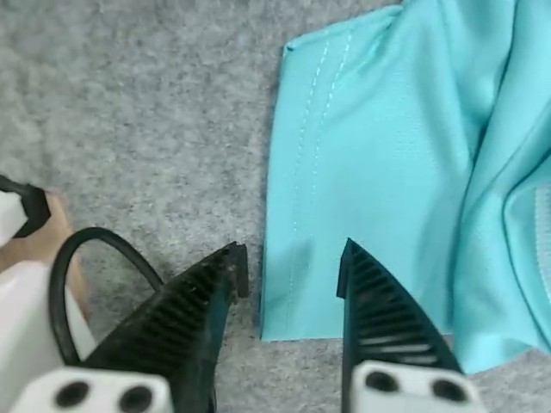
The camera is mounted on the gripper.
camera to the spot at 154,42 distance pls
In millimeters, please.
107 mm.
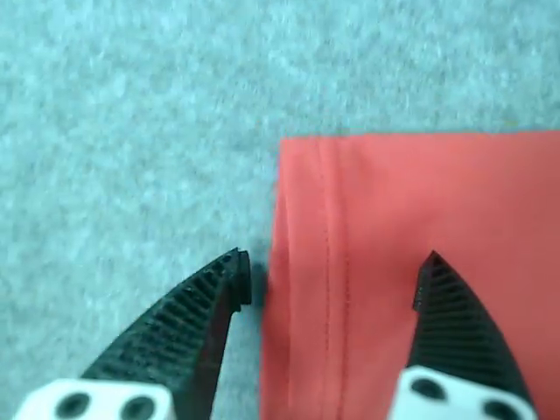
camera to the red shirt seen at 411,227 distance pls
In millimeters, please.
128 mm.
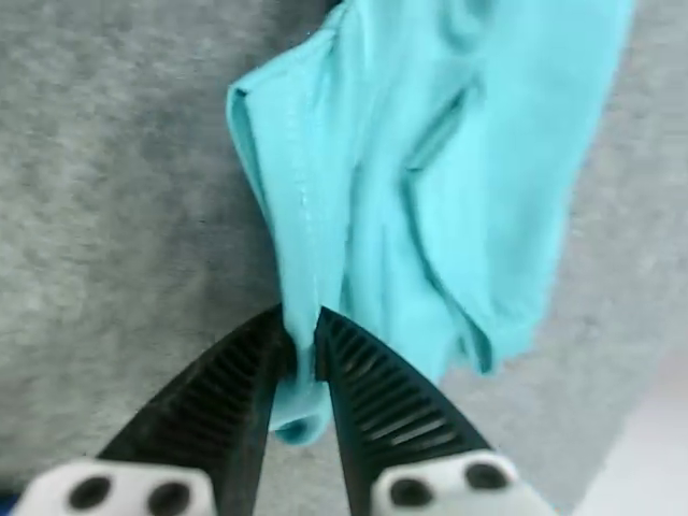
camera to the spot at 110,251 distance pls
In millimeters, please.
157 mm.
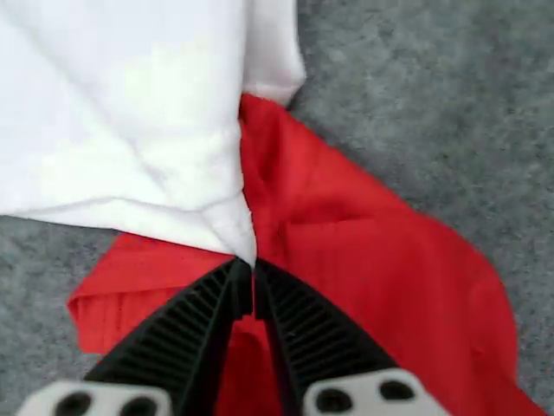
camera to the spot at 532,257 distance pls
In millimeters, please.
173 mm.
